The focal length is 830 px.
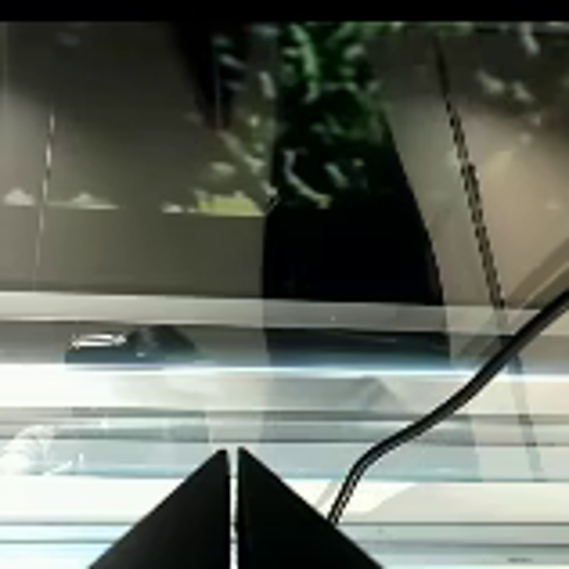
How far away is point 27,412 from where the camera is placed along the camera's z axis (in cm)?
43.7

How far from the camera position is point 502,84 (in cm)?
30.5

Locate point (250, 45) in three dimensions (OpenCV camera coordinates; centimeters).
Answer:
(-1.1, -7.6, 27.4)

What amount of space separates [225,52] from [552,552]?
0.46 m

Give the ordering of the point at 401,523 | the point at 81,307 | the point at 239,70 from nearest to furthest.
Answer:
the point at 239,70
the point at 81,307
the point at 401,523

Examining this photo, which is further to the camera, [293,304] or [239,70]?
[293,304]

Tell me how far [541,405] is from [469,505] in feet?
0.29

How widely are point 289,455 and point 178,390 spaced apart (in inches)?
3.51

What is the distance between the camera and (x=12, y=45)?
276 millimetres

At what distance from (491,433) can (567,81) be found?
25.9cm

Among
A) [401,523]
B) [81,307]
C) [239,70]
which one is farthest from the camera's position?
[401,523]

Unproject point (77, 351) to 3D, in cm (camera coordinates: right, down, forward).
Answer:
(-10.6, 3.4, 41.5)

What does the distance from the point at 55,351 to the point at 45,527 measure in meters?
0.16

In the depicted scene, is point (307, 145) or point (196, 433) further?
point (196, 433)

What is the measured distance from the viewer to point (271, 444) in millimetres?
489

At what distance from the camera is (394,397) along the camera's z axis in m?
0.47

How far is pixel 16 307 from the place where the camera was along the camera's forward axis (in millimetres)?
392

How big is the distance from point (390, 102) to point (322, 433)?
0.795ft

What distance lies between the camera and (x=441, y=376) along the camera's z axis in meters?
0.47

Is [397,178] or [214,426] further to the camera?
[214,426]

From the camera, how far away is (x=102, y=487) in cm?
47.8

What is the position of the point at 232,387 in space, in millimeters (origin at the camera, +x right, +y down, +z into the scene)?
(-28, 56, 449)

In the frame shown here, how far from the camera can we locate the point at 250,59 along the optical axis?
278 mm
